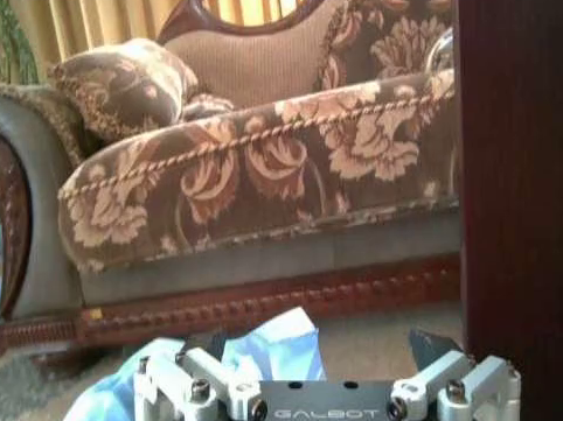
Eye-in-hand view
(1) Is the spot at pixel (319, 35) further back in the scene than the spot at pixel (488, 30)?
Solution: yes
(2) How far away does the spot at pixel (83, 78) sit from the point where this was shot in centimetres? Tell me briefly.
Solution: I'd estimate 100.7cm.
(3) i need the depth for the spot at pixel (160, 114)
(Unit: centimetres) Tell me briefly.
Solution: About 109.3cm from the camera.
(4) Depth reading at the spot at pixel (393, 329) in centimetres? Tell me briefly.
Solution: Its depth is about 98.9cm.
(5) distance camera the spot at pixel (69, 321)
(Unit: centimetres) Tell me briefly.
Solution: It's about 102.8cm away.
